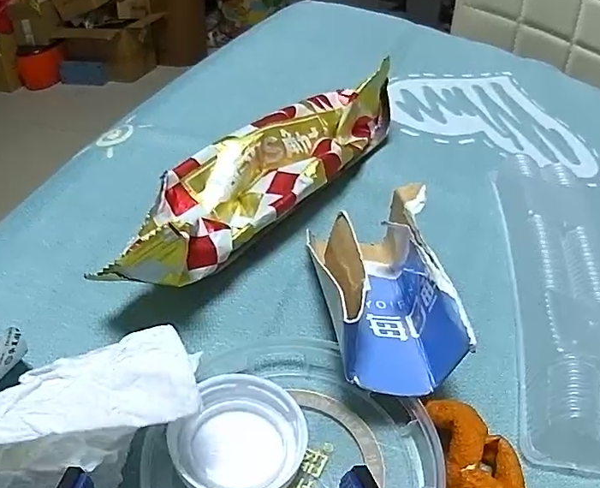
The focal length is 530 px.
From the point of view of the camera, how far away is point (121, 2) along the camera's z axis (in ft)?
6.344

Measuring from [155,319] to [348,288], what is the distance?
0.074 m

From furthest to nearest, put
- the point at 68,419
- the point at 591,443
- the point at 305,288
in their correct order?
1. the point at 305,288
2. the point at 591,443
3. the point at 68,419

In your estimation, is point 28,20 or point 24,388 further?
point 28,20

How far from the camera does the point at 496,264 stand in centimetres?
22.8

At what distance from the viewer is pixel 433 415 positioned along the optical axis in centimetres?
15.6

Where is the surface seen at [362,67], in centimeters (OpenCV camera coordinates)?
(4.9, -13.2, 37.6)

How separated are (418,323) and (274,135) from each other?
116mm

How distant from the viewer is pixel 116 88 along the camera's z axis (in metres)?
2.032

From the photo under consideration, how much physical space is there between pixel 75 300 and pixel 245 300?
0.219 feet

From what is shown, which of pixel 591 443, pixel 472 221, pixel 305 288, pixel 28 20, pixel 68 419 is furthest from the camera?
pixel 28 20

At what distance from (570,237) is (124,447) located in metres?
0.202

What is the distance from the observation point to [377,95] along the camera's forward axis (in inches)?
11.07

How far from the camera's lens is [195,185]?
0.709 feet

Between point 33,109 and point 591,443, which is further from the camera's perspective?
point 33,109

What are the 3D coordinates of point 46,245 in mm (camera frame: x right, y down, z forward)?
(-111, -3, 215)

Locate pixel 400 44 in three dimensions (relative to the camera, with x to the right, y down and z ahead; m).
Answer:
(0.089, -0.172, 0.424)

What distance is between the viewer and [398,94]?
343mm

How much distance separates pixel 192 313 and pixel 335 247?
58 mm

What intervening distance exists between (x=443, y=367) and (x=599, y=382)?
60mm

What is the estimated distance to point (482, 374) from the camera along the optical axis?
0.597ft

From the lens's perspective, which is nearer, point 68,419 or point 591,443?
point 68,419

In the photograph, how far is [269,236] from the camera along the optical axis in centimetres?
22.6
